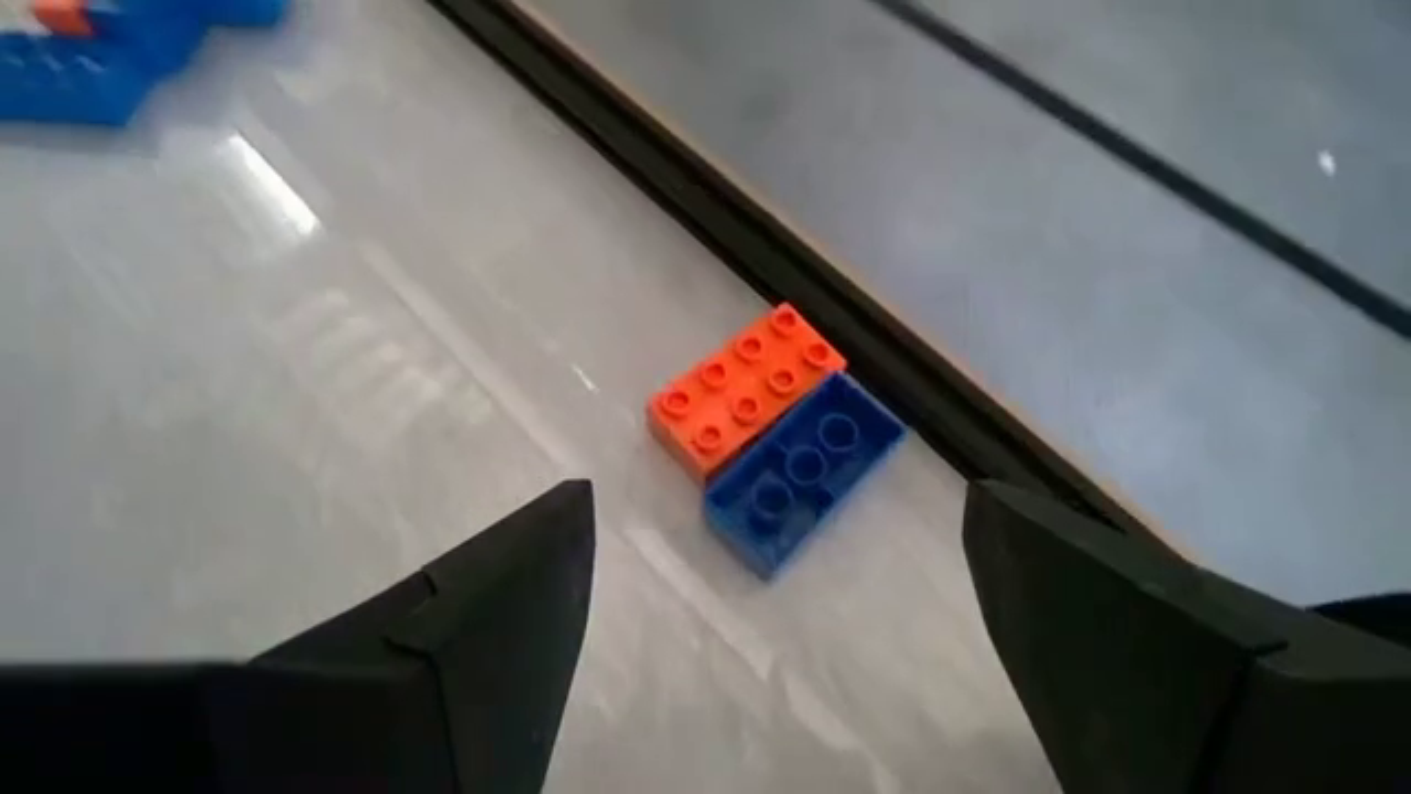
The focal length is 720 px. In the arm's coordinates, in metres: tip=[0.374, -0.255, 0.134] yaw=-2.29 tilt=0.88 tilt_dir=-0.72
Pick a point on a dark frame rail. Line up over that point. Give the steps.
Dark frame rail: pixel (728, 212)
Where the gripper would land: (734, 663)
Error right in the picture ≈ 0.000 m
Error up in the picture ≈ 0.170 m
Picture right, in the arm's axes = (cos(yaw), sin(yaw)) = (cos(-2.29), sin(-2.29)) = (-0.659, -0.752)
Picture up, in the arm's axes = (-sin(yaw), cos(yaw)) = (0.752, -0.659)
Move = error right × picture right + error up × picture up = 0.000 × (-0.659, -0.752) + 0.170 × (0.752, -0.659) = (0.128, -0.112) m
Target = tip + move = (0.374, -0.255) + (0.128, -0.112) = (0.502, -0.367) m
Length of the move = √(0.128² + (-0.112)²) = 0.170 m
Lined up before moving (within 0.02 m)? 0.170 ≥ 0.02, so no
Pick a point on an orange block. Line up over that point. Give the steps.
Orange block: pixel (746, 391)
Where the gripper would land: (734, 663)
Error right in the picture ≈ 0.004 m
Error up in the picture ≈ 0.083 m
Picture right, in the arm's axes = (cos(yaw), sin(yaw)) = (cos(-2.29), sin(-2.29)) = (-0.659, -0.752)
Picture up, in the arm's axes = (-sin(yaw), cos(yaw)) = (0.752, -0.659)
Move = error right × picture right + error up × picture up = 0.004 × (-0.659, -0.752) + 0.083 × (0.752, -0.659) = (0.060, -0.058) m
Target = tip + move = (0.374, -0.255) + (0.060, -0.058) = (0.434, -0.313) m
Length of the move = √(0.060² + (-0.058)²) = 0.083 m
Lined up before moving (within 0.02 m)? 0.083 ≥ 0.02, so no
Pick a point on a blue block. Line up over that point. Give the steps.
Blue block: pixel (803, 470)
Where the gripper would land: (734, 663)
Error right in the picture ≈ 0.023 m
Error up in the picture ≈ 0.057 m
Picture right, in the arm's axes = (cos(yaw), sin(yaw)) = (cos(-2.29), sin(-2.29)) = (-0.659, -0.752)
Picture up, in the arm's axes = (-sin(yaw), cos(yaw)) = (0.752, -0.659)
Move = error right × picture right + error up × picture up = 0.023 × (-0.659, -0.752) + 0.057 × (0.752, -0.659) = (0.028, -0.055) m
Target = tip + move = (0.374, -0.255) + (0.028, -0.055) = (0.402, -0.310) m
Length of the move = √(0.028² + (-0.055)²) = 0.062 m
Lined up before moving (within 0.02 m)? 0.062 ≥ 0.02, so no
